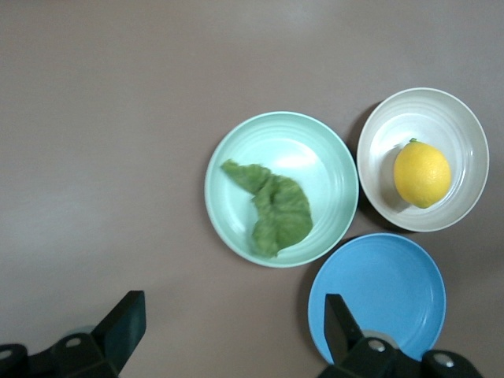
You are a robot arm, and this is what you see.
Would pushing the lemon away from the lettuce send it rightward in this image?
Yes.

Were the wrist camera rolled upside down about its lens axis, would the lemon show up to the left or right of the lettuce?
Left.

